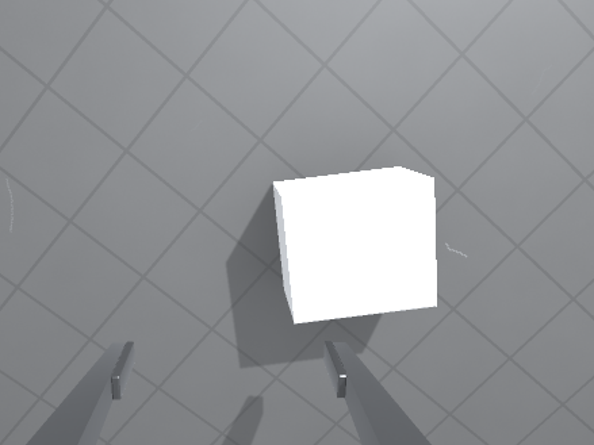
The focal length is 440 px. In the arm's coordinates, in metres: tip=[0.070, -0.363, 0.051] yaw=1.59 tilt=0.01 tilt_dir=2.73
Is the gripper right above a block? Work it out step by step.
Block: pixel (357, 244)
Going straight down, the gripper lands at: (229, 300)
Error right in the picture ≈ 0.042 m
Error up in the picture ≈ 0.033 m
Picture right, in the arm's axes = (cos(yaw), sin(yaw)) = (cos(1.59), sin(1.59)) = (-0.019, 1.000)
Picture up, in the arm's axes = (-sin(yaw), cos(yaw)) = (-1.000, -0.019)
Move = error right × picture right + error up × picture up = 0.042 × (-0.019, 1.000) + 0.033 × (-1.000, -0.019) = (-0.034, 0.041) m
Target = tip + move = (0.070, -0.363) + (-0.034, 0.041) = (0.036, -0.322) m
Length of the move = √((-0.034)² + 0.041²) = 0.053 m
Lined up (within 0.02 m)? 0.053 ≥ 0.02, so no
